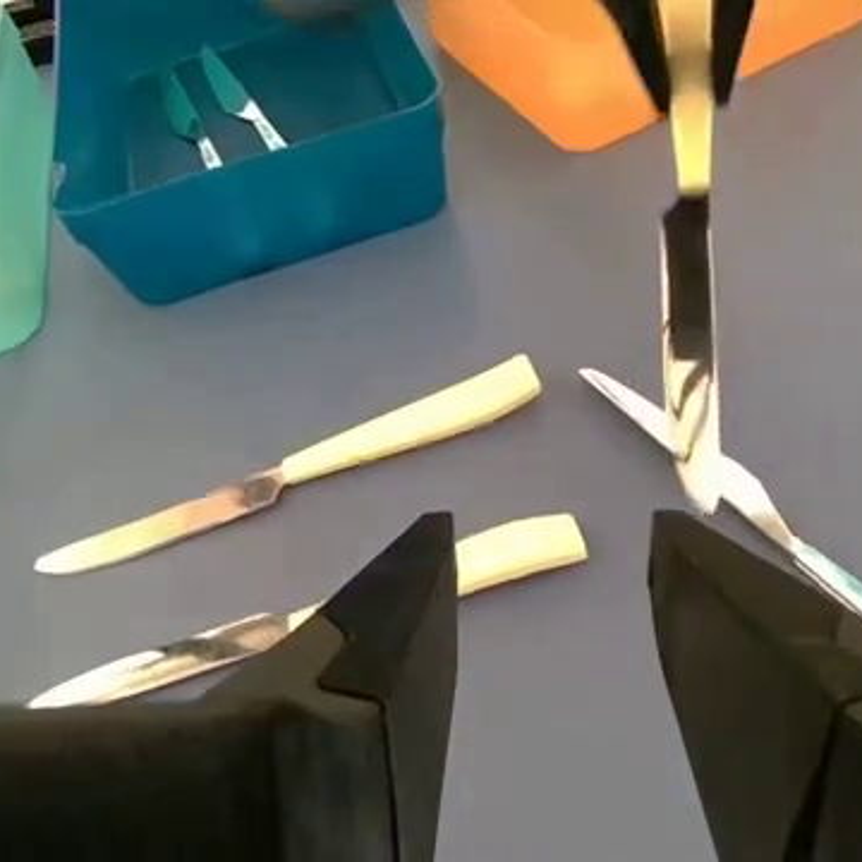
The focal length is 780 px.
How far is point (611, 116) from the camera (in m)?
0.40
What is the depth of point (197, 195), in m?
0.34
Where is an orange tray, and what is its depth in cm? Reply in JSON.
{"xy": [539, 46], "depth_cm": 37.8}
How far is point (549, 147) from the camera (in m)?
0.42
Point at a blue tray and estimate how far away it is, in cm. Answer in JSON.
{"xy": [183, 226], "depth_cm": 35.6}
